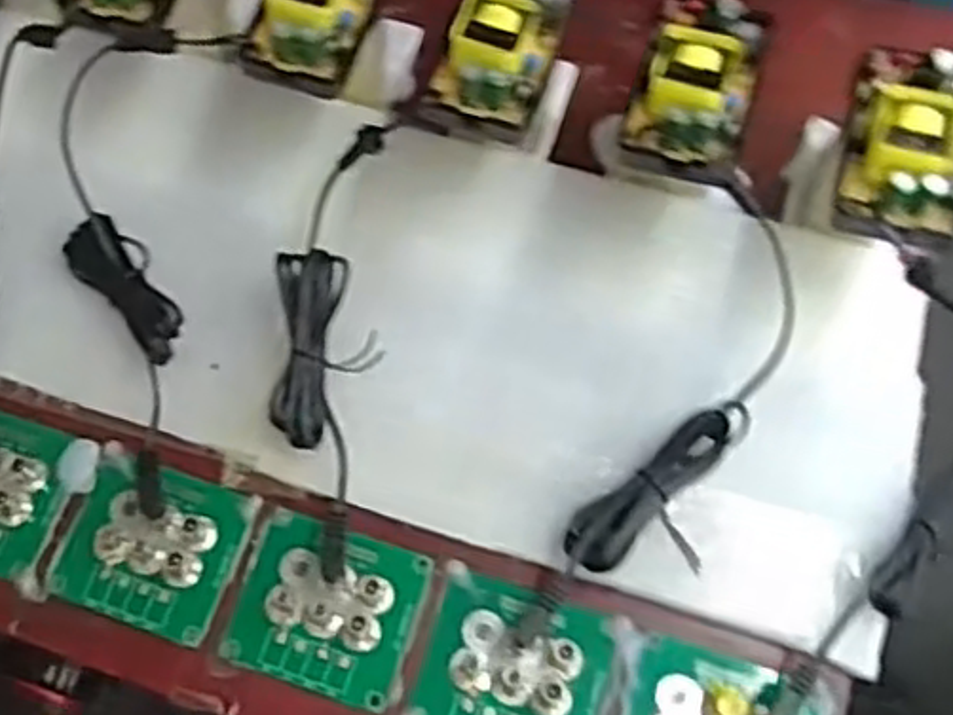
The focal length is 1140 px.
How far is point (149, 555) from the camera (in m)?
0.45
